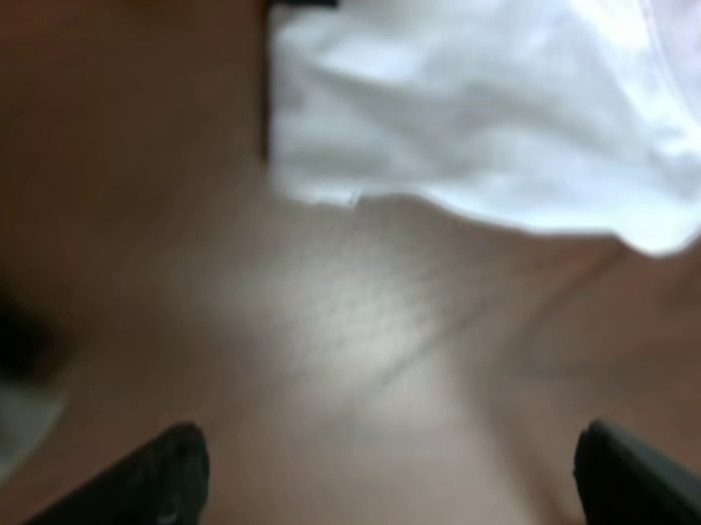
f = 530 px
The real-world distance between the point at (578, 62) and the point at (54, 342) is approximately 24.8cm.
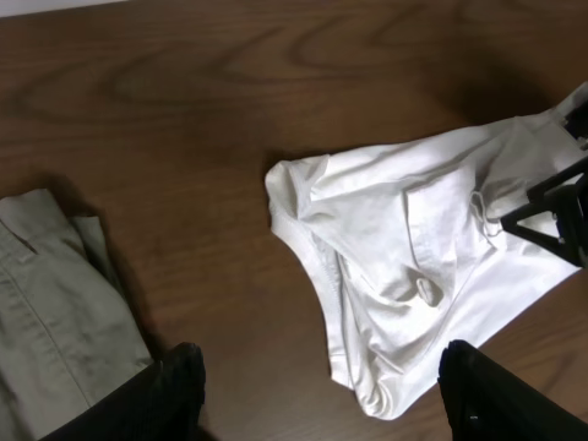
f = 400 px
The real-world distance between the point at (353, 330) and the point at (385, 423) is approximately 9.5cm.
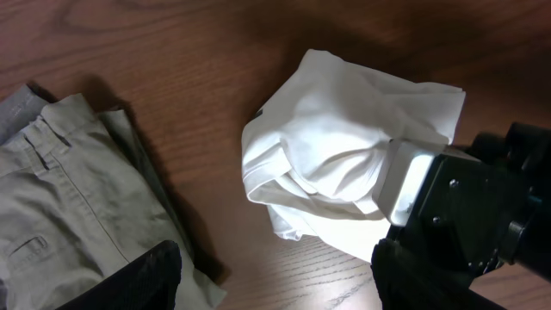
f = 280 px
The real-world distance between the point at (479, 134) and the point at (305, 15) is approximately 24.8cm.
